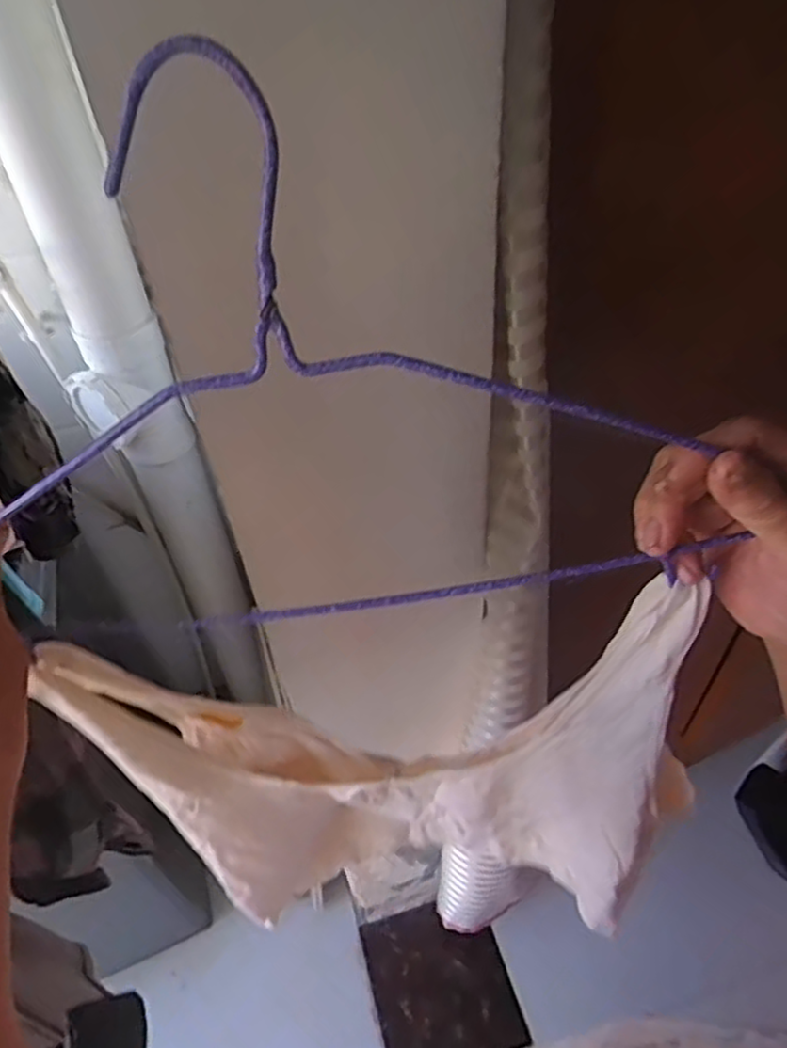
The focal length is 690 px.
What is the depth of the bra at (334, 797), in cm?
43.6
